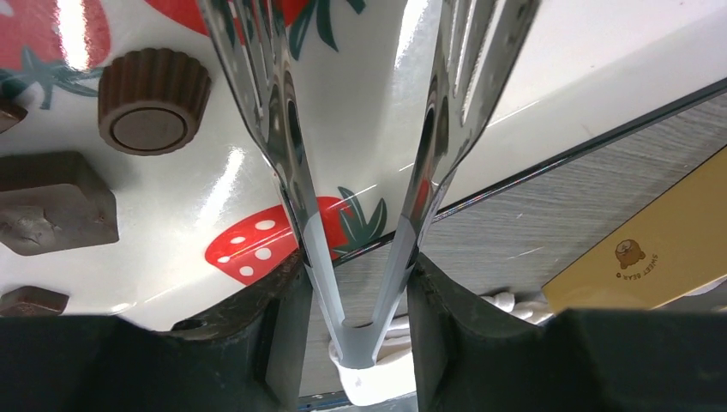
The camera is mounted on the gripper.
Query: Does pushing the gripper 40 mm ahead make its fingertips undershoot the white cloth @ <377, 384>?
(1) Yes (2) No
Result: (2)
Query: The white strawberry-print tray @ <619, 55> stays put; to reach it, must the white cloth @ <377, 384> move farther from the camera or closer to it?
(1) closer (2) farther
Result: (1)
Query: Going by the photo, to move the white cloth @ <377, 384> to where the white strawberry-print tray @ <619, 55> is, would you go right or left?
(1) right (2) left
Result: (1)
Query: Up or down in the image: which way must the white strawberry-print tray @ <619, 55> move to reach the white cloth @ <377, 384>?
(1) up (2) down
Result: (2)
